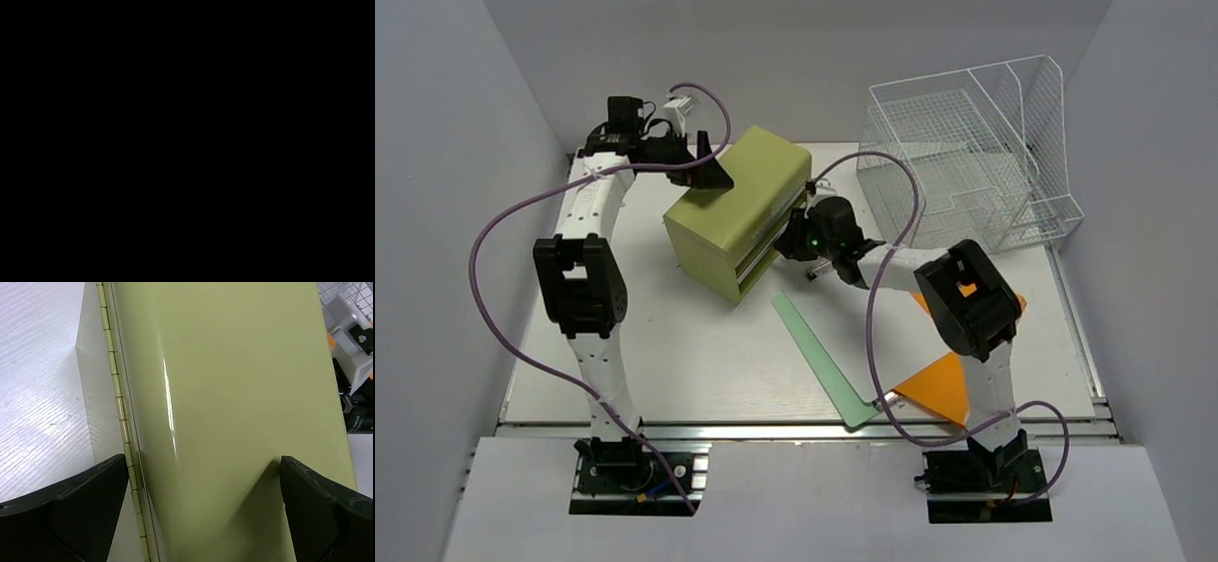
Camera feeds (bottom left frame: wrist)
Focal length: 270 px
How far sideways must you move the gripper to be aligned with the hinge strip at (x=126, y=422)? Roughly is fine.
4 cm to the left
